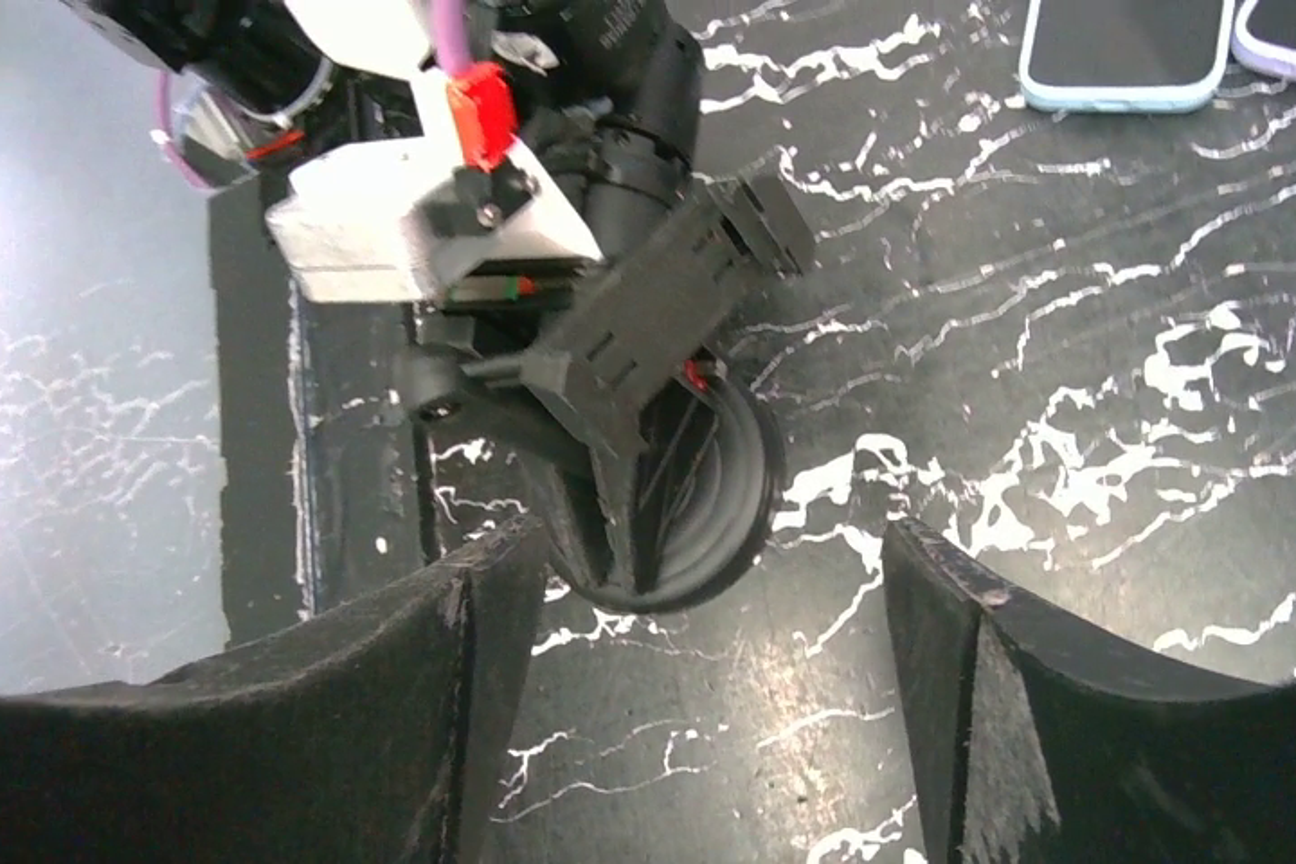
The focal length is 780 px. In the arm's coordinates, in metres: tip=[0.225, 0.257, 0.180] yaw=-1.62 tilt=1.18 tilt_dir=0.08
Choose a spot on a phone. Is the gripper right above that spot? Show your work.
Phone: pixel (1118, 54)
Where the gripper would land: (853, 603)
Gap right in the image ~ 0.122 m
Gap up in the image ~ 0.211 m
Image right, in the arm's axes = (cos(yaw), sin(yaw)) = (cos(-1.62), sin(-1.62)) = (-0.049, -0.999)
Image up, in the arm's axes = (-sin(yaw), cos(yaw)) = (0.999, -0.049)
Move = gap right * image right + gap up * image up = 0.122 * (-0.049, -0.999) + 0.211 * (0.999, -0.049) = (0.205, -0.132) m
New position = tip + move = (0.225, 0.257) + (0.205, -0.132) = (0.430, 0.125) m
Length of the move = sqrt(0.205**2 + (-0.132)**2) = 0.244 m
Lined up (within 0.02 m)? 0.244 >= 0.02, so no
